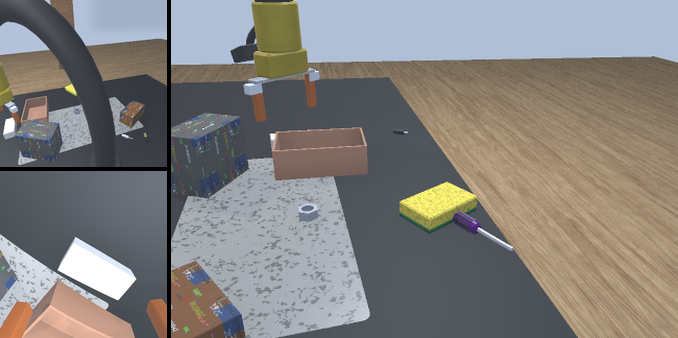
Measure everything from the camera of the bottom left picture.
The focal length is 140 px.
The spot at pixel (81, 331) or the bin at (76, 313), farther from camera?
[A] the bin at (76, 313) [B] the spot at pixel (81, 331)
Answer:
[B]
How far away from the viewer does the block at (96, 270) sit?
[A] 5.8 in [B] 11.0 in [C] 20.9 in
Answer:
[A]
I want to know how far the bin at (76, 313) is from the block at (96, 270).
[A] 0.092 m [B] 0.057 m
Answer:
[B]
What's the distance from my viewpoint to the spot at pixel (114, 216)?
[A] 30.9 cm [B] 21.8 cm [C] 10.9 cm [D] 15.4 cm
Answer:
[D]
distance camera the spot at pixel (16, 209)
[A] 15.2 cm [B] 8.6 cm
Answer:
[A]
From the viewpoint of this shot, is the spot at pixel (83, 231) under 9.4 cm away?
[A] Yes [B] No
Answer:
[B]
